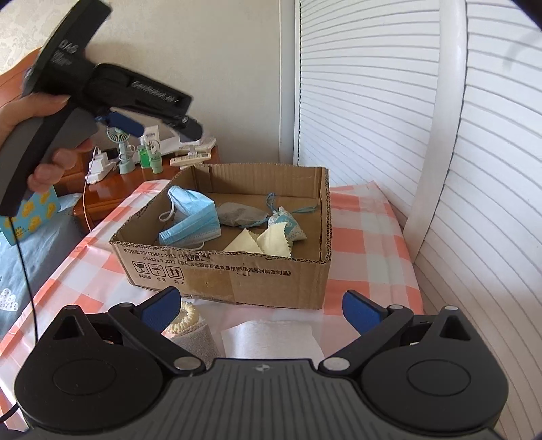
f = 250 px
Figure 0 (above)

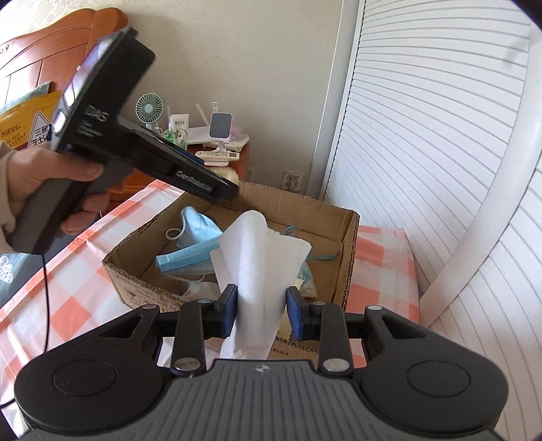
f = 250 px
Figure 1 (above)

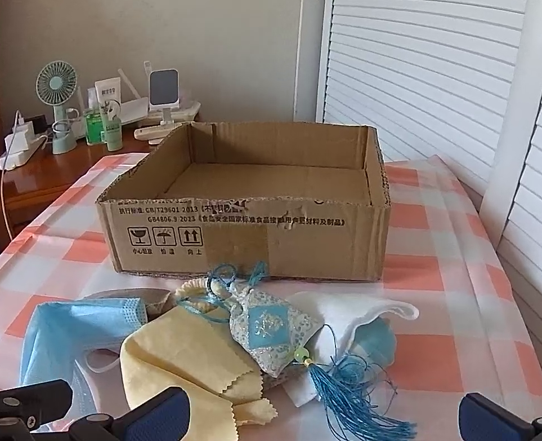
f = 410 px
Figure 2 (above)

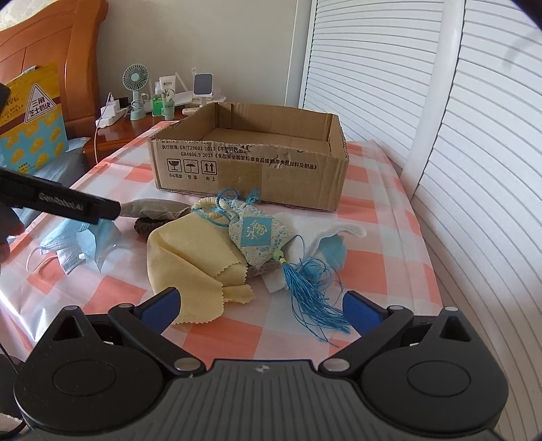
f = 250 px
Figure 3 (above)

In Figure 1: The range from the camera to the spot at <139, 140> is 14.2 centimetres.
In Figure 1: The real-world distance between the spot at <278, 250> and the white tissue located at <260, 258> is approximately 1.4 centimetres.
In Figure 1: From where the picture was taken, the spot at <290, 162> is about 104.9 centimetres away.
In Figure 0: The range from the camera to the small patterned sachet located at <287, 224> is 34.5 centimetres.
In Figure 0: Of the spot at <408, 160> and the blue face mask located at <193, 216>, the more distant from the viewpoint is the spot at <408, 160>.
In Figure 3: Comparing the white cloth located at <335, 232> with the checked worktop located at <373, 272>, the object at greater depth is the checked worktop.
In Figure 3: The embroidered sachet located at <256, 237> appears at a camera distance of 22.6 centimetres.
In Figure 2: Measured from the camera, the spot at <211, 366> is 25.2 centimetres away.
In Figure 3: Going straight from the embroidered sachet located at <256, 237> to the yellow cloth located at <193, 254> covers 5.8 centimetres.
